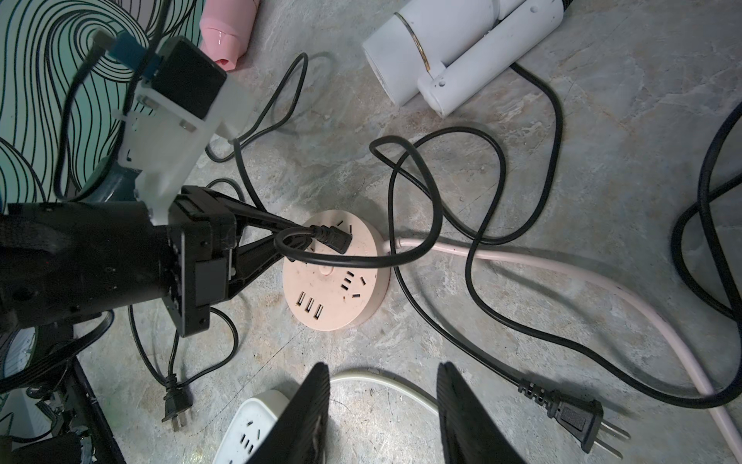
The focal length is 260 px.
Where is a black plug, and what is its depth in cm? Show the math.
Location: (328, 236)
Edge pixels: (311, 226), (349, 245)
Span in the image = sqrt((349 - 311)**2 + (245 - 226)**2) = 42 px
Actual span ~ 3.8 cm
Depth = focal length * actual span / span in the image = 260 * 3.8 / 42 = 23.5 cm
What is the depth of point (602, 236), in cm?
19.6
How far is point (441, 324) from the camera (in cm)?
22.7
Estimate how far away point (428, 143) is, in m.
0.269
